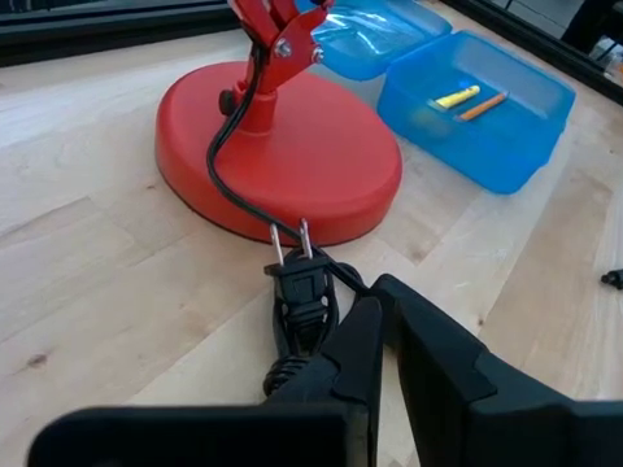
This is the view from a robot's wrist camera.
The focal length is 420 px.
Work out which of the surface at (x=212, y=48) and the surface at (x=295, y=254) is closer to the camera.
surface at (x=295, y=254)
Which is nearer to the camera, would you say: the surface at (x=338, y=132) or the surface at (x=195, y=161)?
surface at (x=195, y=161)
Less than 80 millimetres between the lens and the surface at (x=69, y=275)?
no
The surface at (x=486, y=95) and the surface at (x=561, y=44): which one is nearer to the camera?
surface at (x=486, y=95)
